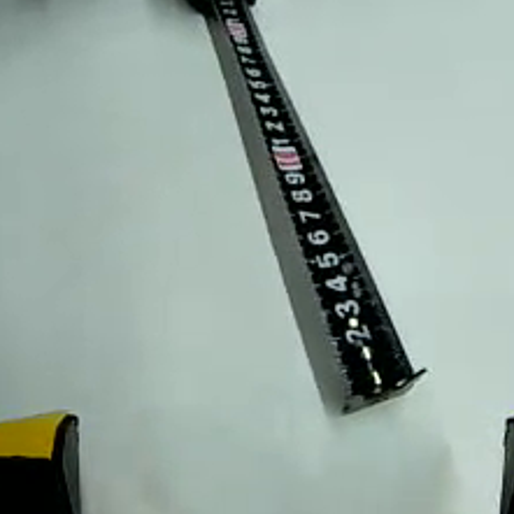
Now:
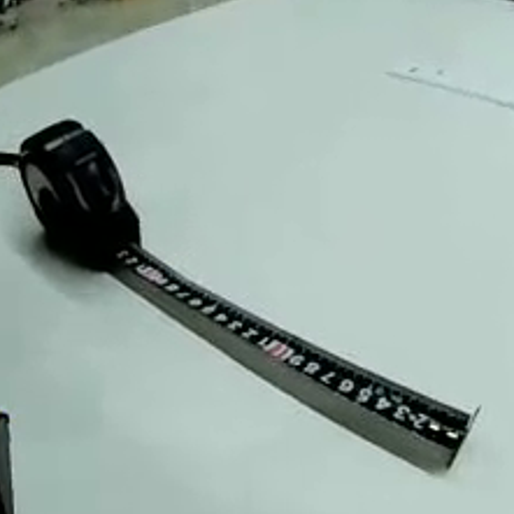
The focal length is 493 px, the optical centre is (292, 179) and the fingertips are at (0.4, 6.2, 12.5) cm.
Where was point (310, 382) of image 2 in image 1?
[285, 212]
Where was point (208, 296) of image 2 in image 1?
[271, 74]
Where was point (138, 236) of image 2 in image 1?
out of view
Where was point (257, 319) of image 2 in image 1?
[295, 118]
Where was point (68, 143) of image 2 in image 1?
out of view
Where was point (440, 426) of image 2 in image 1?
[372, 359]
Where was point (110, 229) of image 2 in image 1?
out of view
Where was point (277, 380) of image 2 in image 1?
[262, 189]
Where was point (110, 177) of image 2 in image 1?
out of view
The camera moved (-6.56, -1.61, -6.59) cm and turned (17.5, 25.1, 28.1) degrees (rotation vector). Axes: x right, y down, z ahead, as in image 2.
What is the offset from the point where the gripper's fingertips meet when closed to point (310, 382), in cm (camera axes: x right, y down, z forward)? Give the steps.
Same point in image 1: (285, 212)
Lens distortion: significant, but it mostly cancels in the depth
Corrected for the turn = (285, 212) rotated by (-17.5, -25.1, -28.1) degrees = (113, 438)
Disparity in x = 113 − 310 = -197 px
Pixels from centre = 113 − 292 = -179 px
Depth = (focal length × move right − pixels from centre × move ahead) ÷ disparity = (493 × (-6.56) − (-179) × (-6.59)) ÷ (-197) = (-3234.08 − 1179.61) ÷ (-197) = -4413.69 ÷ (-197) = 22.4 cm
Right of the camera ≈ 0.9 cm
Down from the camera ≈ 9.8 cm
From the fingertips = (right, down, depth) − fingertips = (0.9, 9.8, 22.4) − (0.4, 6.2, 12.5) = (0.5, 3.6, 9.9) cm
Between the fingers? no
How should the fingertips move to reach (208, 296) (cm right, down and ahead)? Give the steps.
Same point in image 1: (271, 74)
Lens distortion: small
Corrected for the turn = (271, 74) rotated by (-17.5, -25.1, -28.1) degrees = (28, 302)
Disparity in x = 28 − 208 = -180 px
Pixels from centre = 28 − 292 = -264 px
Depth = (focal length × move right − pixels from centre × move ahead) ÷ disparity = (493 × (-6.56) − (-264) × (-6.59)) ÷ (-180) = (-3234.08 − 1739.76) ÷ (-180) = -4973.84 ÷ (-180) = 27.6 cm
Right of the camera ≈ -4.9 cm
Down from the camera ≈ 6.7 cm
From the fingertips = (right, down, depth) − fingertips = (-4.9, 6.7, 27.6) − (0.4, 6.2, 12.5) = (-5.3, 0.5, 15.1) cm
Between the fingers? no
